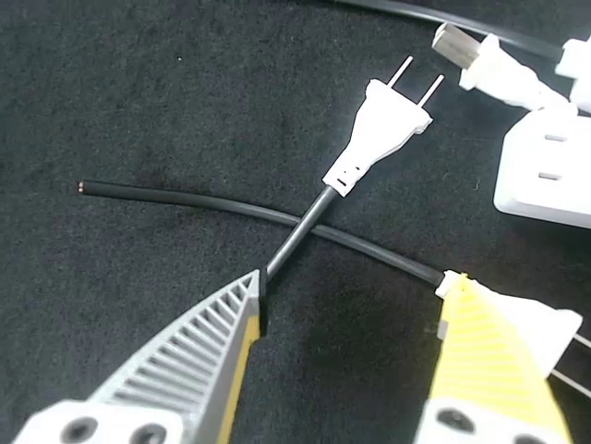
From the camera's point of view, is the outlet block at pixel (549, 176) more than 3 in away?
Yes
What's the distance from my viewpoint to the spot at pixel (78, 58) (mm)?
~170 mm
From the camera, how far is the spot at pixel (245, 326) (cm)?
~10.6 cm
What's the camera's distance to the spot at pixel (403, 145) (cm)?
~14.7 cm
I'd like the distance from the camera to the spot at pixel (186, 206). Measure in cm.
~15.6 cm
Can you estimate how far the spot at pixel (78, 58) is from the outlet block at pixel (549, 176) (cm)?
~17.5 cm
